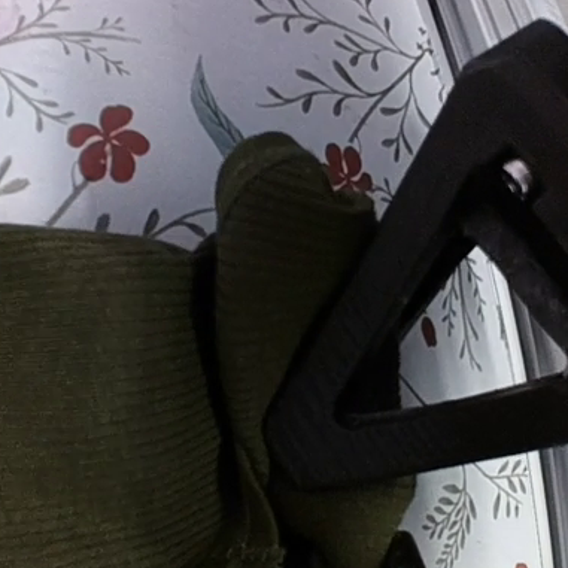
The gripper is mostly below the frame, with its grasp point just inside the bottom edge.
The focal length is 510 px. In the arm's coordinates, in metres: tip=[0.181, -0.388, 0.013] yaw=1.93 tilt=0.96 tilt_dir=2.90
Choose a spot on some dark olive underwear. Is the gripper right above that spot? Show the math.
Dark olive underwear: pixel (48, 437)
Going straight down, the gripper lands at: (319, 544)
Gap right in the picture: about -0.060 m
Gap up in the picture: about 0.020 m
Picture right, in the arm's axes = (cos(yaw), sin(yaw)) = (cos(1.93), sin(1.93)) = (-0.352, 0.936)
Picture up, in the arm's axes = (-sin(yaw), cos(yaw)) = (-0.936, -0.352)
Move = gap right * picture right + gap up * picture up = -0.060 * (-0.352, 0.936) + 0.020 * (-0.936, -0.352) = (0.002, -0.063) m
Goal = tip + move = (0.181, -0.388) + (0.002, -0.063) = (0.183, -0.451) m
Length of the move = sqrt(0.002^2 + (-0.063)^2) = 0.063 m
Lined up (within 0.02 m)? 0.063 >= 0.02, so no
